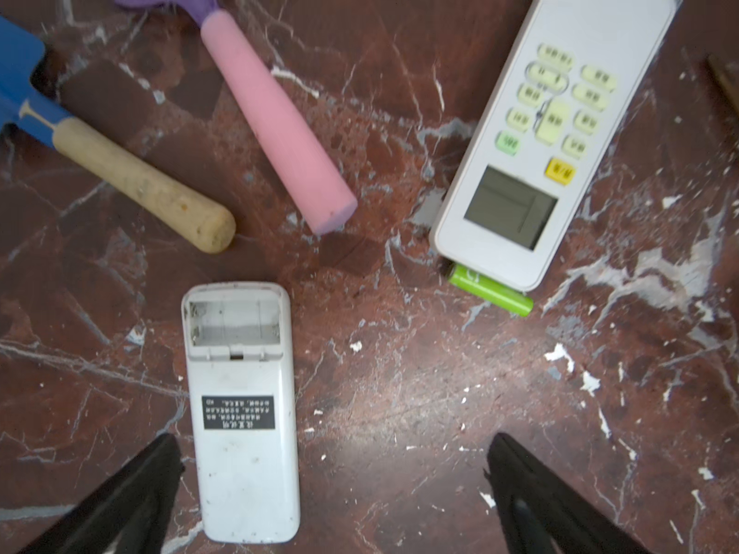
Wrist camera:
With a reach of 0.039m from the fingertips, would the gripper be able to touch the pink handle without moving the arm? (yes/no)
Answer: no
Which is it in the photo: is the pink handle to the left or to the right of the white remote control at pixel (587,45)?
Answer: left
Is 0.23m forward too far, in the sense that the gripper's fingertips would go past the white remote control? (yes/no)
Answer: yes
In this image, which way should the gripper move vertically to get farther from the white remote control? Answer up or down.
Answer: down
